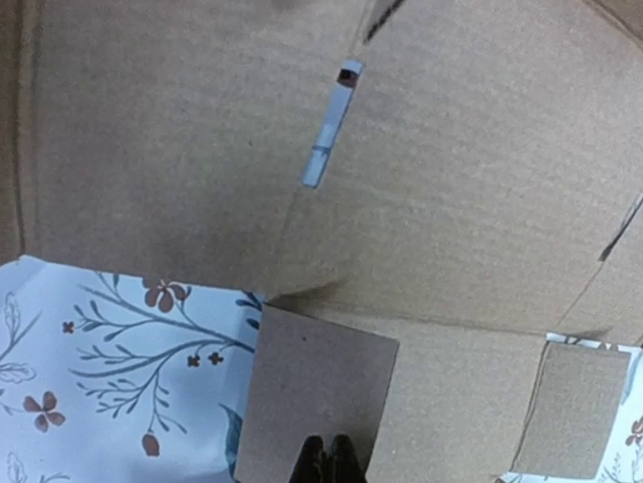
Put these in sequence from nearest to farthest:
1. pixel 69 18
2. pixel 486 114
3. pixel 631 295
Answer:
pixel 69 18
pixel 486 114
pixel 631 295

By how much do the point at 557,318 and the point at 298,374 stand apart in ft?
0.321

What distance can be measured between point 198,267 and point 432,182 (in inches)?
2.52

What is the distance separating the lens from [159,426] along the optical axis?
116 mm

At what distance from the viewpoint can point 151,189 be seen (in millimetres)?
94

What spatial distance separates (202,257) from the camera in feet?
0.354

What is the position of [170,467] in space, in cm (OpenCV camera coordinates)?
(-4.8, 7.1, 11.7)

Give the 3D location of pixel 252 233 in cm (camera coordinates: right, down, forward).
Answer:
(-1.7, -0.2, 10.5)

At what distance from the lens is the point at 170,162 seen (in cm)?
9.0

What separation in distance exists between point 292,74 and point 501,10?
47 mm

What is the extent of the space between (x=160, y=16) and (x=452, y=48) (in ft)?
0.195

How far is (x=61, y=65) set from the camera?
0.072 m

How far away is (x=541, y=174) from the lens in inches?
4.02

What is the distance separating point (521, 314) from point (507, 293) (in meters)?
0.014

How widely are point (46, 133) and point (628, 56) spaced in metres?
0.142

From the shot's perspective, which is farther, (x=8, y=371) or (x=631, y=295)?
(x=631, y=295)

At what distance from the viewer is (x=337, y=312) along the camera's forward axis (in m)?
0.124

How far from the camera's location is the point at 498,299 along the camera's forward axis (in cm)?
12.8

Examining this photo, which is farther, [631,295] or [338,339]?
[631,295]

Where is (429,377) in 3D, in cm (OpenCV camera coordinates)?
(3.5, 4.4, 13.0)

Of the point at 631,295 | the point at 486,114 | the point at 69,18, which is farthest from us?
the point at 631,295

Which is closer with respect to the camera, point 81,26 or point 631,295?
point 81,26

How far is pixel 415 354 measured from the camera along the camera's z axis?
129 mm
